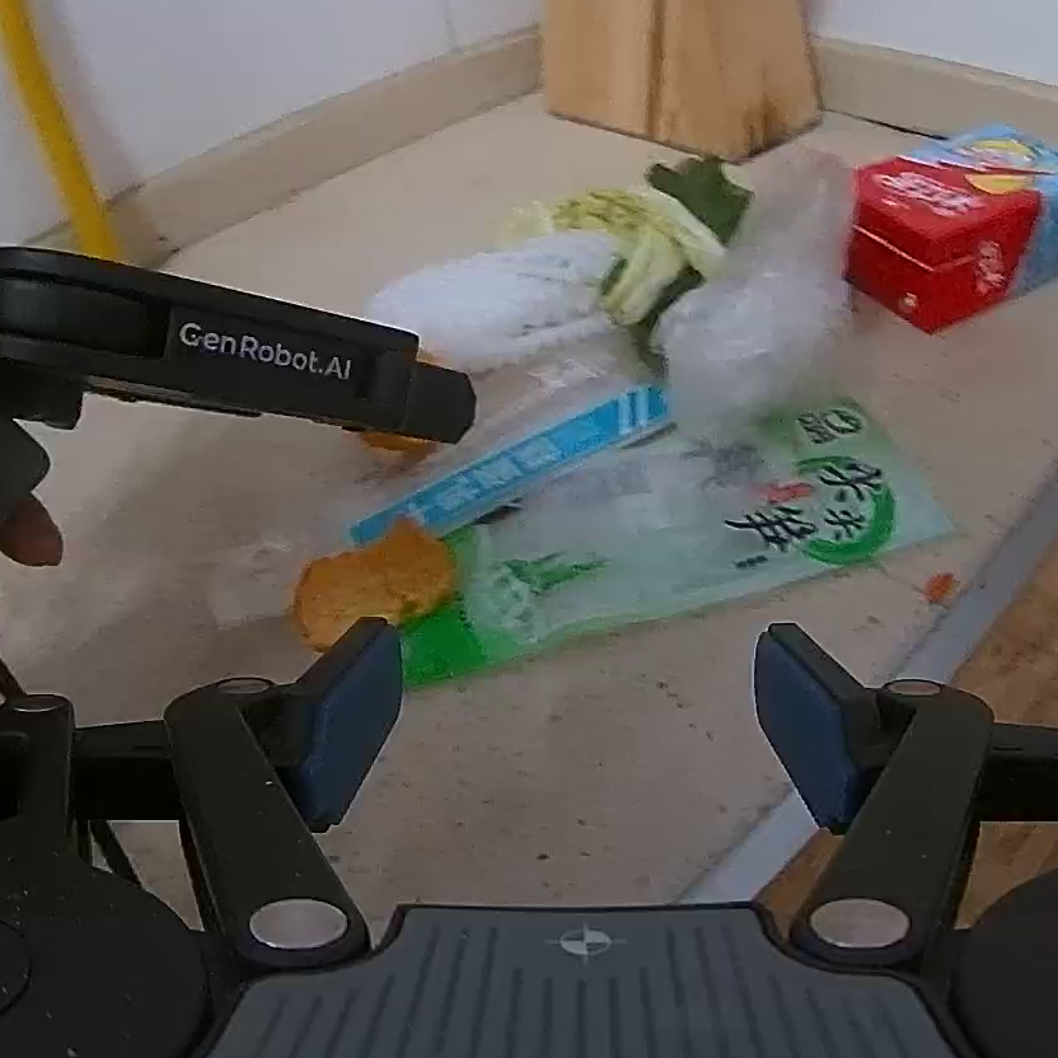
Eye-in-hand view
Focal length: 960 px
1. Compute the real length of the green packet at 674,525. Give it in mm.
138 mm
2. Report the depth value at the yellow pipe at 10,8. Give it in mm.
370 mm
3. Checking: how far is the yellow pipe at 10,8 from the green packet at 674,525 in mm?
396 mm
